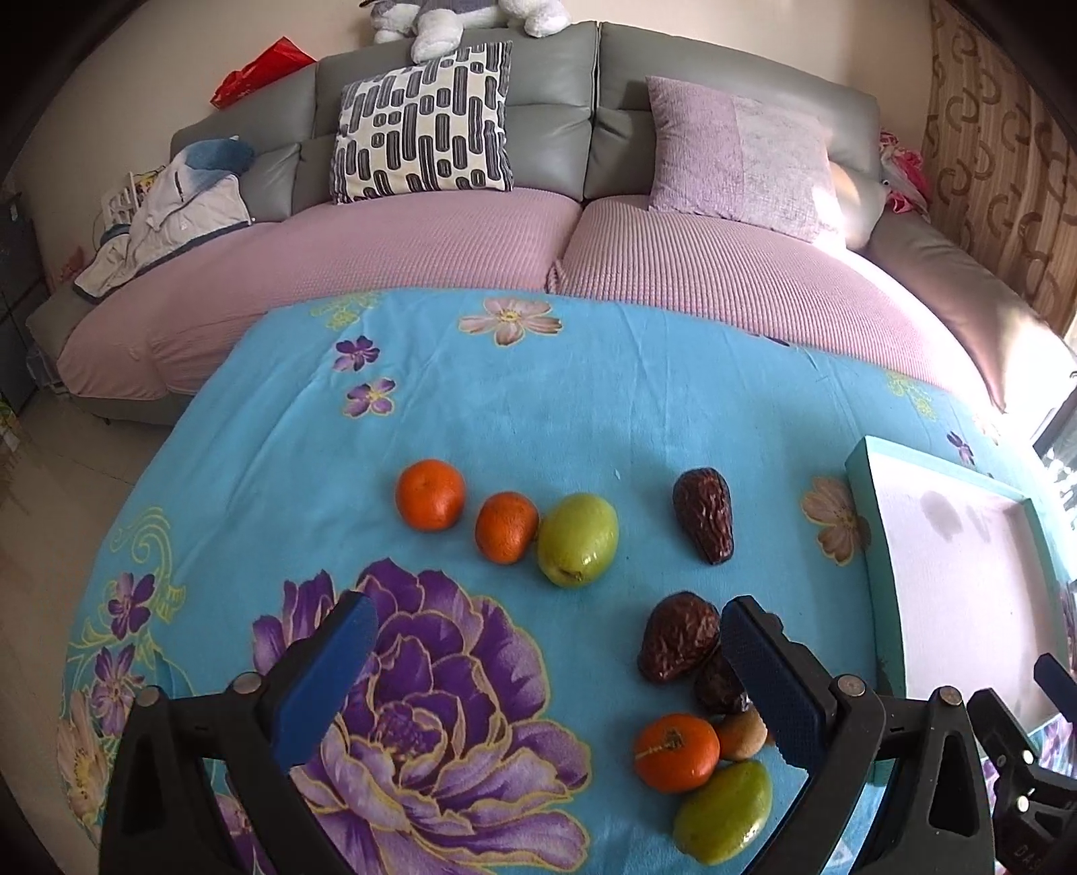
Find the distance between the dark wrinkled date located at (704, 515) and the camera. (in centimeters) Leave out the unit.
20.9
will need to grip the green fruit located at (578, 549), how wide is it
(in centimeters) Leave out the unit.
4.1
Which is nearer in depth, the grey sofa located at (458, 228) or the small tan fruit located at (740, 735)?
small tan fruit
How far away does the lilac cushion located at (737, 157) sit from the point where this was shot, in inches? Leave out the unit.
20.8
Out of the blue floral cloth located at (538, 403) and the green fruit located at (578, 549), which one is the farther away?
blue floral cloth
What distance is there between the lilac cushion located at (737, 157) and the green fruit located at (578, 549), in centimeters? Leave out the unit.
77.7
